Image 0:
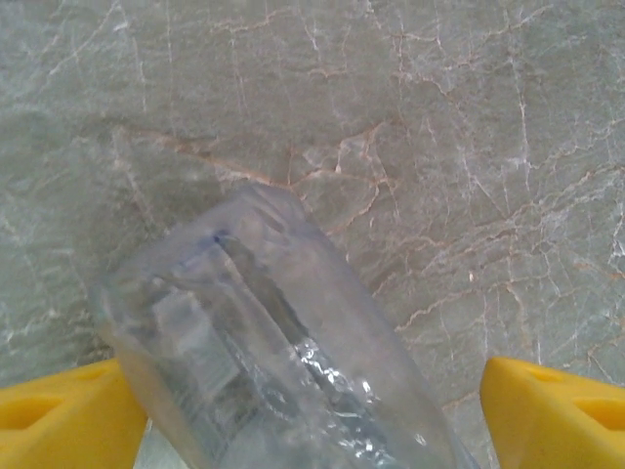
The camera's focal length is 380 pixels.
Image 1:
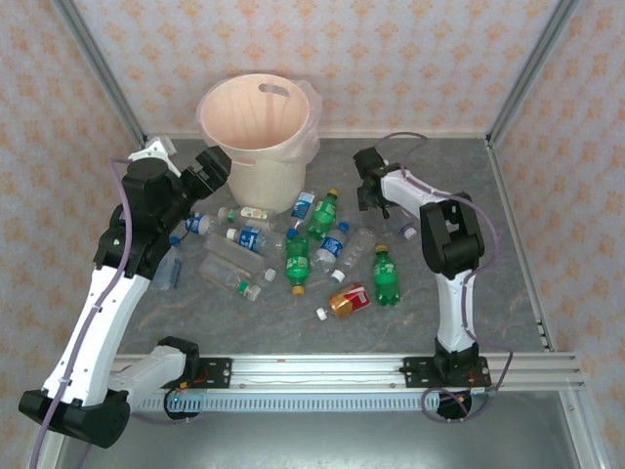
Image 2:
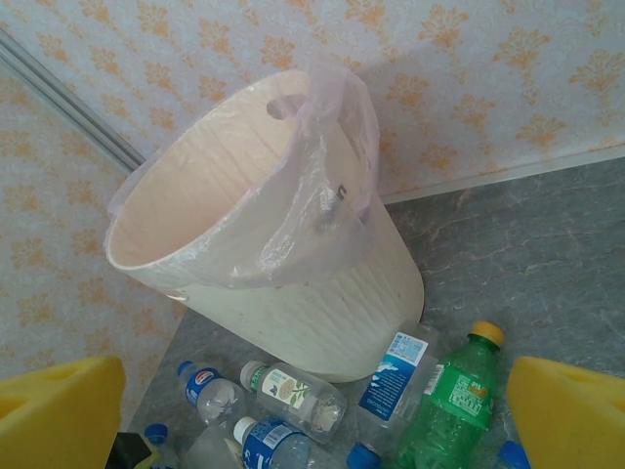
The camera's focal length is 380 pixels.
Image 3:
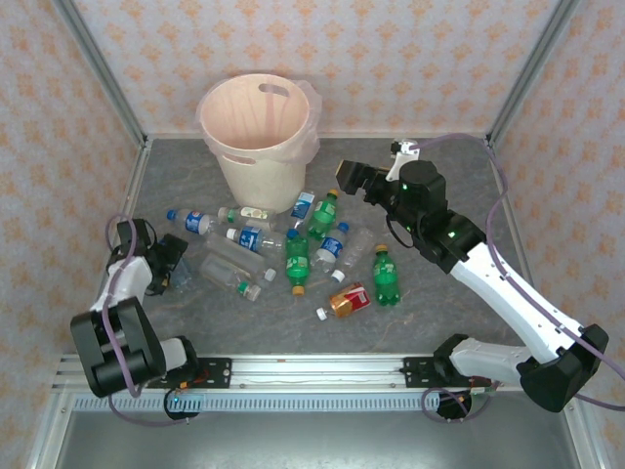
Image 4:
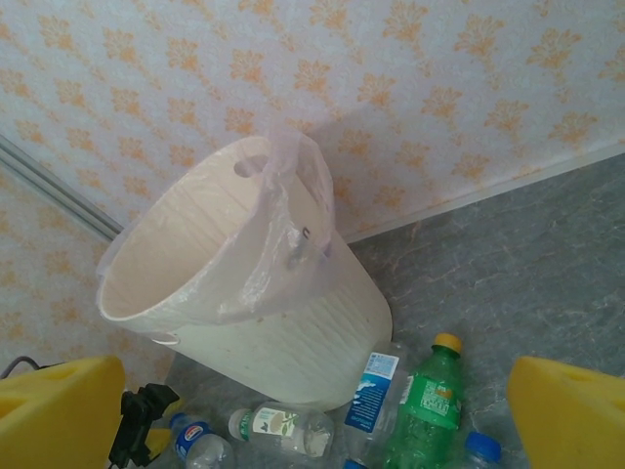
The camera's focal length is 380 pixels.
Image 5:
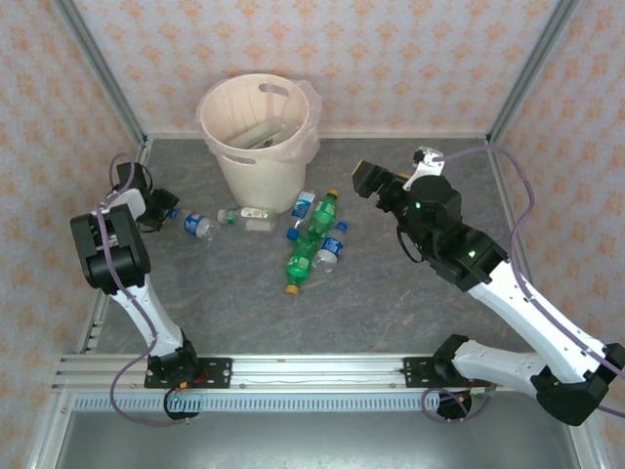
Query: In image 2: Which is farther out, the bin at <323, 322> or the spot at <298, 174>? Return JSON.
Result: {"value": "bin at <323, 322>"}
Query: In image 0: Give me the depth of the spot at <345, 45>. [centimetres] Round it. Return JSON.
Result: {"value_cm": 12}
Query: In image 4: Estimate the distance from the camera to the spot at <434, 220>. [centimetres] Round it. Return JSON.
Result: {"value_cm": 63}
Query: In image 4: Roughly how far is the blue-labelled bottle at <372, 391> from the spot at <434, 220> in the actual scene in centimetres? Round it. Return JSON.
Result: {"value_cm": 31}
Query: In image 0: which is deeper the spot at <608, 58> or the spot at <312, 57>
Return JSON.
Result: {"value": "spot at <608, 58>"}
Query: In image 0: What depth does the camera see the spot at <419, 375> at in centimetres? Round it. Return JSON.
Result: {"value_cm": 13}
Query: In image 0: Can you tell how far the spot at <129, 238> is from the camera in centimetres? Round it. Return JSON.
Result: {"value_cm": 11}
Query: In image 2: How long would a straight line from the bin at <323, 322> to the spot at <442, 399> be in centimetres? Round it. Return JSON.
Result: {"value_cm": 13}
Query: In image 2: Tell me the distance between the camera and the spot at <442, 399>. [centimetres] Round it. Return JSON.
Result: {"value_cm": 35}
